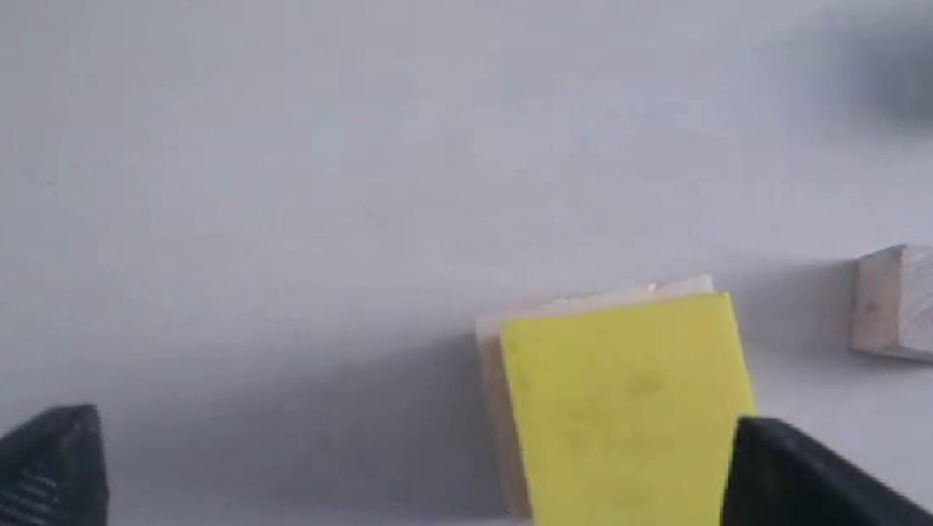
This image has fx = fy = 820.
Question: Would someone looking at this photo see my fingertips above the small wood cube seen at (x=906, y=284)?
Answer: no

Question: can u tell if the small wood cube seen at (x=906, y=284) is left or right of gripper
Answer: right

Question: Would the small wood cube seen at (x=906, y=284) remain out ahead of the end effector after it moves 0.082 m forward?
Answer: yes

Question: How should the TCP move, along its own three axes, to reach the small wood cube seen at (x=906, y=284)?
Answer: right by 0.177 m; down by 0.046 m; forward by 0.179 m

